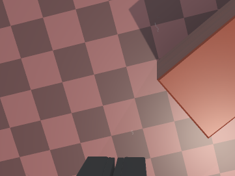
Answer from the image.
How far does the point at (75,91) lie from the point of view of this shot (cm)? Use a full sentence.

From the viewpoint of this photo, the point at (75,91) is 28.0 centimeters away.

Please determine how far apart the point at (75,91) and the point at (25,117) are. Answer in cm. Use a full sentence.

A string stretched from the point at (75,91) to the point at (25,117) would measure 4.7 centimeters.

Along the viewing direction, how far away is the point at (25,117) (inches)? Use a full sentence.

The point at (25,117) is at a depth of 11.4 inches.

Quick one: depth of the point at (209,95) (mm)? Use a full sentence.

The point at (209,95) is at a depth of 199 millimeters.

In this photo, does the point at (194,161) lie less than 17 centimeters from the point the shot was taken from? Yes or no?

no

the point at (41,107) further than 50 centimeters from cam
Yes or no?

no

